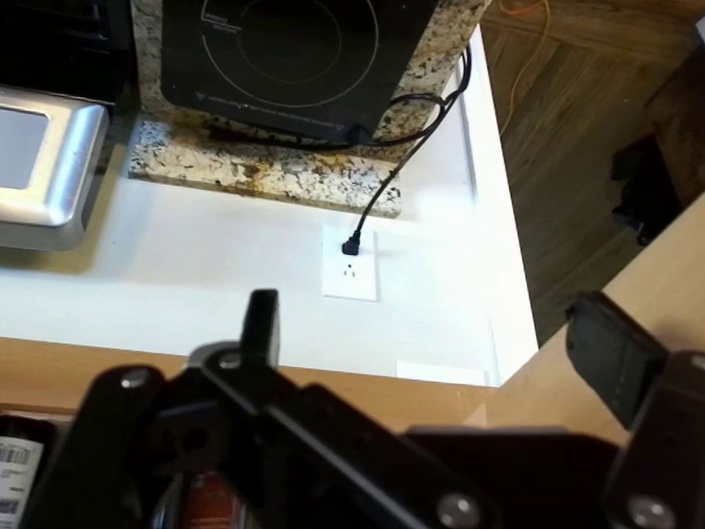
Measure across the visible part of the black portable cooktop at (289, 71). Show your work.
Physical size ≈ 30.1 cm
Endpoints: (162, 71), (404, 71)
Apparent size = 404 - 162 = 242 px
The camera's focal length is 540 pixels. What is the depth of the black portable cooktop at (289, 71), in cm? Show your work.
Depth = focal length * physical size / apparent size = 540 * 30.1 / 242 = 67.2 cm
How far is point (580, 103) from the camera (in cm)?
197.5
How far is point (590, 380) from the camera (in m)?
0.147
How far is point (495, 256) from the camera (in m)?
0.853
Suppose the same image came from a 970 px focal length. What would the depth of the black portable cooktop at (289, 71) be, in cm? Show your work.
Depth = focal length * physical size / apparent size = 970 * 30.1 / 242 = 120.6 cm
